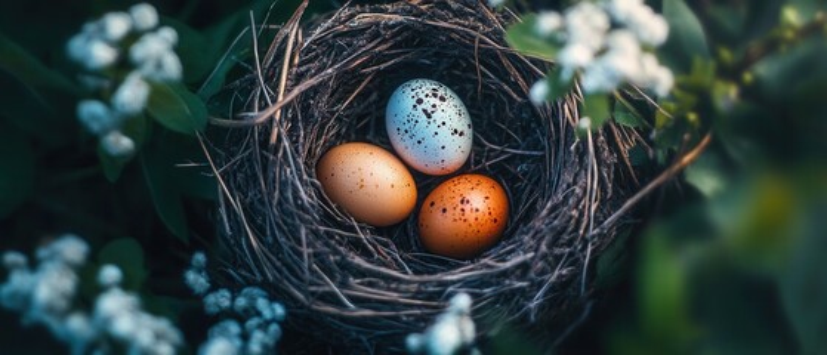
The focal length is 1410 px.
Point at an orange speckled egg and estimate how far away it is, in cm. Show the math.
Pixel: (367, 184)
Opposite edges: (321, 157), (413, 207)
Size in pixels = sqrt((413 - 321)**2 + (207 - 157)**2) = 105 px
Physical size ~ 2.9 cm
Depth = focal length * physical size / size in pixels = 1410 * 2.9 / 105 = 38.9 cm
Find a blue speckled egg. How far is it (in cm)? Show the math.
Pixel: (429, 126)
Opposite edges: (404, 83), (454, 170)
Size in pixels = sqrt((454 - 404)**2 + (170 - 83)**2) = 100 px
Physical size ~ 2.9 cm
Depth = focal length * physical size / size in pixels = 1410 * 2.9 / 100 = 40.9 cm
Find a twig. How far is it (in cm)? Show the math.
Pixel: (659, 181)
Opposite edges: (595, 232), (710, 138)
Size in pixels = sqrt((710 - 595)**2 + (232 - 138)**2) = 149 px
Physical size ~ 3.6 cm
Depth = focal length * physical size / size in pixels = 1410 * 3.6 / 149 = 34.1 cm
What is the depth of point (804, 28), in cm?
31.5
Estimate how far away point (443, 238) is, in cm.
39.3
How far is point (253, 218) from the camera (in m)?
0.382
